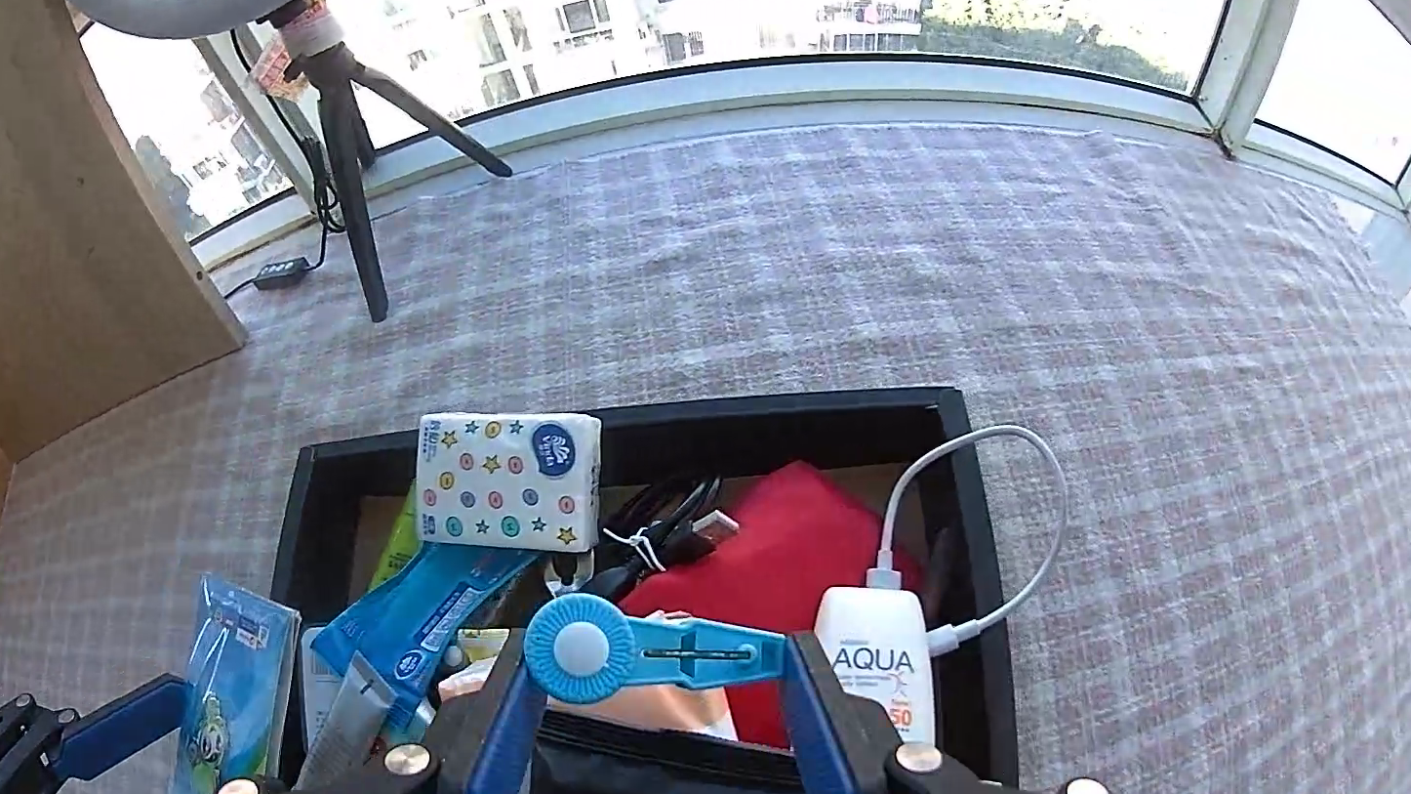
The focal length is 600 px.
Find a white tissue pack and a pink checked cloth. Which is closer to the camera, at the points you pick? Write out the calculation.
White tissue pack: pixel (509, 476), depth ≈ 21.0 cm
Pink checked cloth: pixel (856, 275), depth ≈ 29.4 cm
Depths: 21.0 < 29.4
Answer: white tissue pack
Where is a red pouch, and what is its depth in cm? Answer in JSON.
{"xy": [787, 539], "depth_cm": 20.3}
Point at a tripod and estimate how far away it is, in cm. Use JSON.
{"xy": [339, 119], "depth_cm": 25.3}
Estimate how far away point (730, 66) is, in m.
0.367
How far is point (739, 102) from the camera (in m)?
0.363
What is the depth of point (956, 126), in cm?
33.9
